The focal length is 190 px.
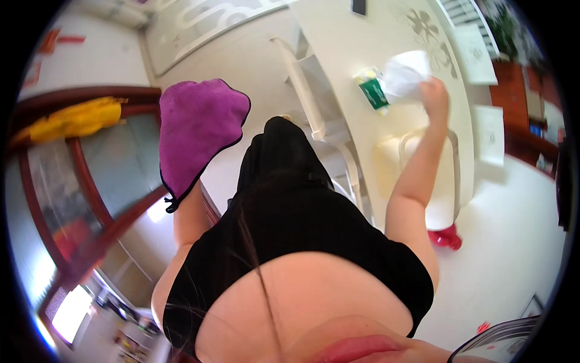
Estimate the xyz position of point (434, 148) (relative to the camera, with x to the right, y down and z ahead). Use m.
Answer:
(0.315, -0.081, 0.294)

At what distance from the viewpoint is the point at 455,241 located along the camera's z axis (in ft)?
1.874

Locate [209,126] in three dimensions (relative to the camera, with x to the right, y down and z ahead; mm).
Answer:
(-142, -110, 305)

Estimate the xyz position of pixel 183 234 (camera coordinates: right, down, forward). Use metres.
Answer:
(-0.210, 0.097, 0.325)

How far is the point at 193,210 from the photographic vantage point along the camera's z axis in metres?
0.323

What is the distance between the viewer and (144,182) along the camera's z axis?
3.344 feet

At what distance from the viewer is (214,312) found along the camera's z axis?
0.470 ft

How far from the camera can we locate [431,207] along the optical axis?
1.686 feet

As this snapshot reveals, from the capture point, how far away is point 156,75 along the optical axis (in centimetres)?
115.0

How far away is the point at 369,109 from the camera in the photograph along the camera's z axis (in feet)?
1.939

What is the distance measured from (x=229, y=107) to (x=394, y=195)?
411 mm

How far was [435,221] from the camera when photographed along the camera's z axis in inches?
20.00

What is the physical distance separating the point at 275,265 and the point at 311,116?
418 millimetres

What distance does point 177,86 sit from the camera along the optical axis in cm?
25.4
